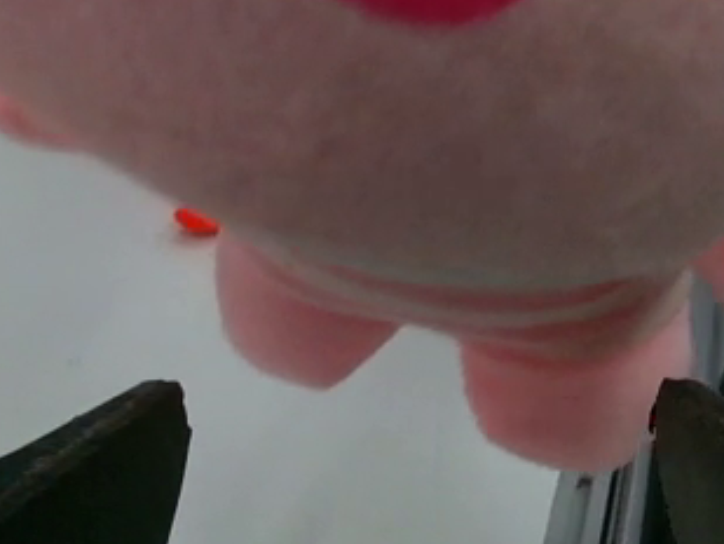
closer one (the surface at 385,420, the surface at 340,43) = The surface at 340,43.
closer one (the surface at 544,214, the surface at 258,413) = The surface at 544,214.
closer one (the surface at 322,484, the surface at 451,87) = The surface at 451,87.
